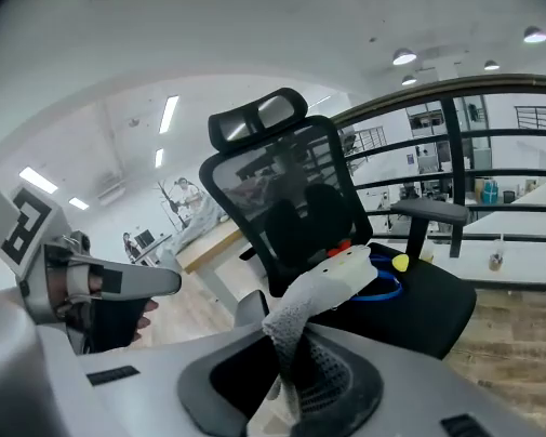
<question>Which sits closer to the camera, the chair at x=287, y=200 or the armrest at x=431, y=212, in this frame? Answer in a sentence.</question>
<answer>Of the chair at x=287, y=200 and the armrest at x=431, y=212, the shallower in depth is the armrest.</answer>
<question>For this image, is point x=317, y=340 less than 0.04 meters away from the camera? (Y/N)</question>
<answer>N</answer>
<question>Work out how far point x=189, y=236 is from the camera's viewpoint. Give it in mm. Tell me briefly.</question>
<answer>The distance between the lens and point x=189, y=236 is 782 millimeters.</answer>
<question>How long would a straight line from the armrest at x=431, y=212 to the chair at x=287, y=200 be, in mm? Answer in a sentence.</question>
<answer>The vector from the armrest at x=431, y=212 to the chair at x=287, y=200 has a length of 444 millimeters.</answer>
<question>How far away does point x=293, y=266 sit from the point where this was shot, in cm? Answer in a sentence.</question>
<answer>From where the picture was taken, point x=293, y=266 is about 55.9 centimeters away.</answer>
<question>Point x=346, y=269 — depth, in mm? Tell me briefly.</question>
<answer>Point x=346, y=269 lies at roughly 423 millimeters from the camera.</answer>
